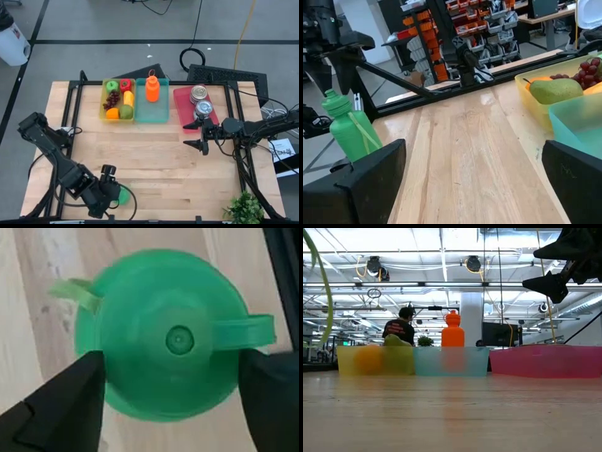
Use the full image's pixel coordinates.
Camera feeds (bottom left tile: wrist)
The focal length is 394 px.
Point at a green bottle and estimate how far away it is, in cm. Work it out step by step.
Location: (161, 336)
Edges: (139, 251), (207, 410)
Apparent size = sqrt((207 - 139)^2 + (410 - 251)^2) = 173 px
Actual size: about 4.7 cm
Depth = focal length * actual size / apparent size = 394 * 4.7 / 173 = 10.7 cm
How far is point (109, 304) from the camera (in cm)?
10.6
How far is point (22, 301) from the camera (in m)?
0.288
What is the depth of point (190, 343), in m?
0.101
